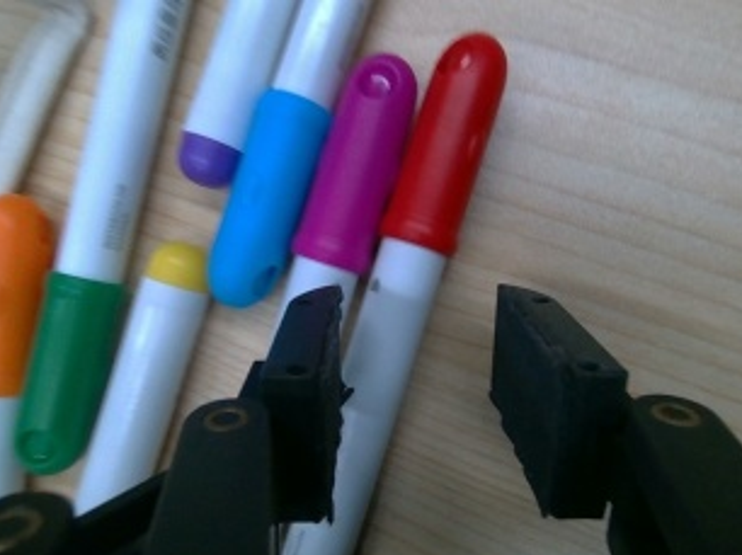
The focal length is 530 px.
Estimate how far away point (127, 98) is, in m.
0.12
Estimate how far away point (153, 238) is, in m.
0.13
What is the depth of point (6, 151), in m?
0.13
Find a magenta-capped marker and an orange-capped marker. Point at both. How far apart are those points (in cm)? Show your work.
Magenta-capped marker: pixel (364, 149), depth ≈ 11.1 cm
Orange-capped marker: pixel (15, 236), depth ≈ 12.2 cm
Offset across the image ≈ 8.3 cm
Depth offset = 12.2 - 11.1 = 1.1 cm
Total distance = sqrt(offset across the image^2 + depth offset^2) = sqrt(8.3^2 + 1.1^2) = 8.4 cm
